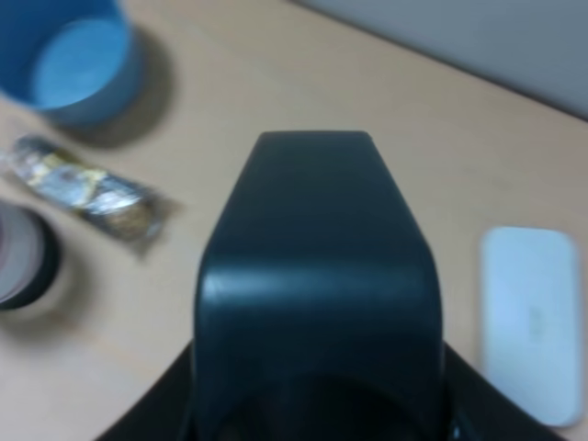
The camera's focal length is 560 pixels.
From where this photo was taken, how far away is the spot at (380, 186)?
10.5 centimeters, roughly.
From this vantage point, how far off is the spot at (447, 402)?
The camera is 8.2 centimeters from the spot at (447, 402).
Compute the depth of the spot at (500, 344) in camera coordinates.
Depth: 39.5 centimeters.
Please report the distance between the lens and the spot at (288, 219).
I'd say 9.0 centimeters.
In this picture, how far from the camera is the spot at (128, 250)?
42.6 centimeters, roughly.
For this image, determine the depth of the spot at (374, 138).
Looks like 43.3 centimeters.
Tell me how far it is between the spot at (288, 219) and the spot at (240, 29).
approx 39.8 centimeters
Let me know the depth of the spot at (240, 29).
Depth: 45.4 centimeters.
